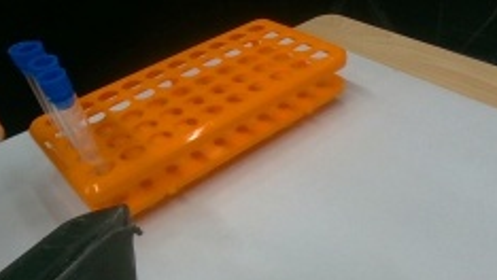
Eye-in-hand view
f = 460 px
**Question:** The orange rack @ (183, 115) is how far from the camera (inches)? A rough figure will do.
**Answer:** approximately 14 in

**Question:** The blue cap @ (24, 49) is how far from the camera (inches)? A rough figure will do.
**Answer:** approximately 11 in

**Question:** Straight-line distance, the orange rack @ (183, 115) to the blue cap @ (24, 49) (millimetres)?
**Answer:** approximately 109 mm

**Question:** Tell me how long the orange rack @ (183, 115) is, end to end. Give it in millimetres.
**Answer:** approximately 240 mm

